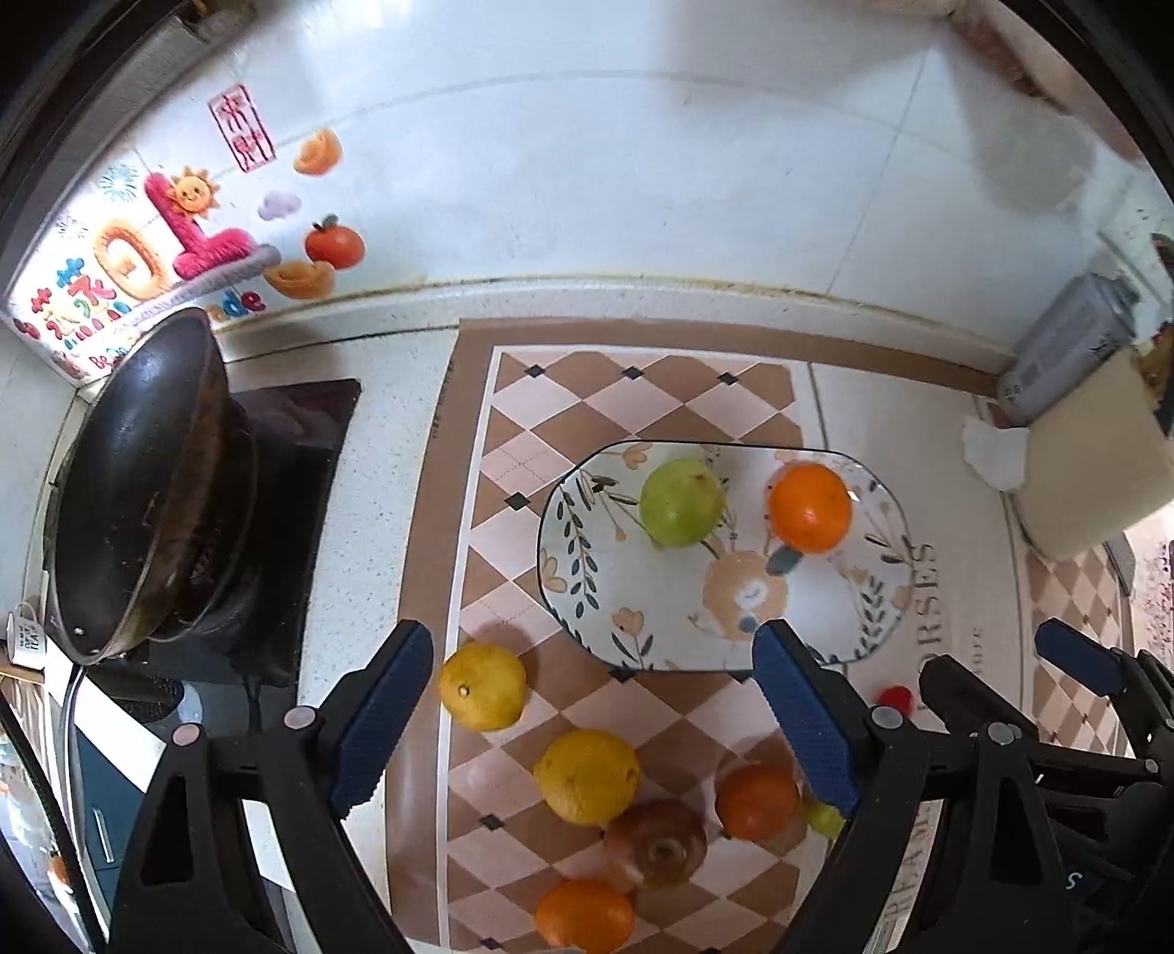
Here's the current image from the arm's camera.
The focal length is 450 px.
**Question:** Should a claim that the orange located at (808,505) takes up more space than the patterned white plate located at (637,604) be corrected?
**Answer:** yes

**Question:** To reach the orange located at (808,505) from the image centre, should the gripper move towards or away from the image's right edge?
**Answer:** towards

